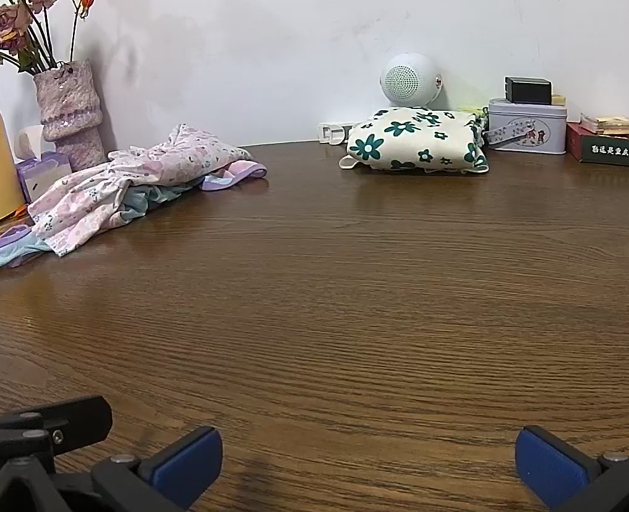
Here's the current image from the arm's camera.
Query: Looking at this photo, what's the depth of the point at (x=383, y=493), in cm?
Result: 14.5cm
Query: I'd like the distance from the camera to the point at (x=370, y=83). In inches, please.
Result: 26.0in
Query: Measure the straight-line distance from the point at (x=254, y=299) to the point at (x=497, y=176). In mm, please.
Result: 305mm
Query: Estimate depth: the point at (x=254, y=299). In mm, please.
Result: 285mm
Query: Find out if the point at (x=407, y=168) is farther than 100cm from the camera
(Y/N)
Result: N
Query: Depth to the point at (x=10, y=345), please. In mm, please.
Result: 286mm
